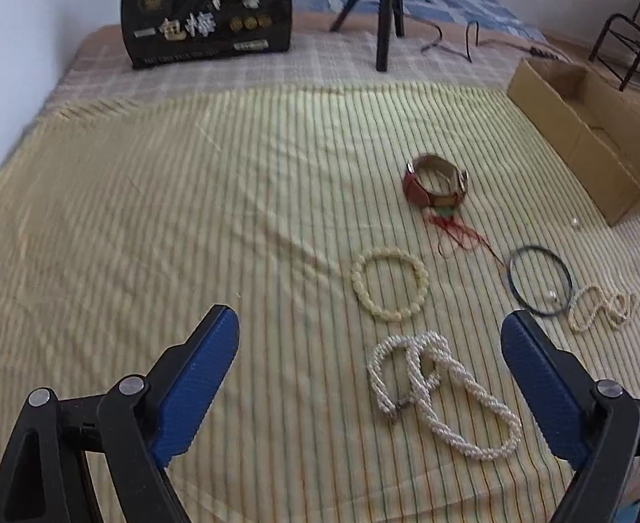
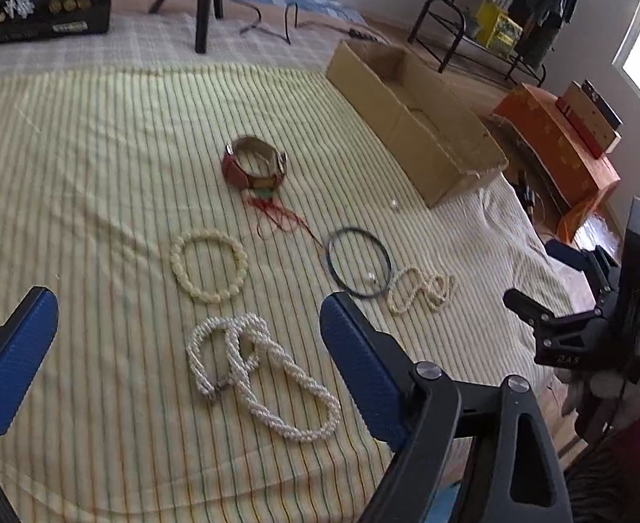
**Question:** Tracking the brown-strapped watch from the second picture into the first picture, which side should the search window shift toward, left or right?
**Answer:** Right.

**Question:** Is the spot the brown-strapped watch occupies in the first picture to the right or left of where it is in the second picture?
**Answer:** Right.

